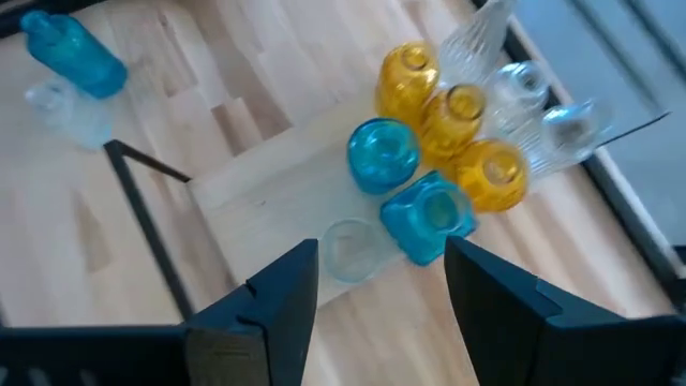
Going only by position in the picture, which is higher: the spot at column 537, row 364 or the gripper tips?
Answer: the gripper tips
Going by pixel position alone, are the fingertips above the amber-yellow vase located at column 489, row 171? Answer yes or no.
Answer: no
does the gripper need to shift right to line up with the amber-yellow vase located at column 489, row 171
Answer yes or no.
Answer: yes
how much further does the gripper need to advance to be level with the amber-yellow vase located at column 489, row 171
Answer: 204 mm
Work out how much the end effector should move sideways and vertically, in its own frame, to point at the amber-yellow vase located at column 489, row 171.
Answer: 114 mm to the right, then 35 mm down
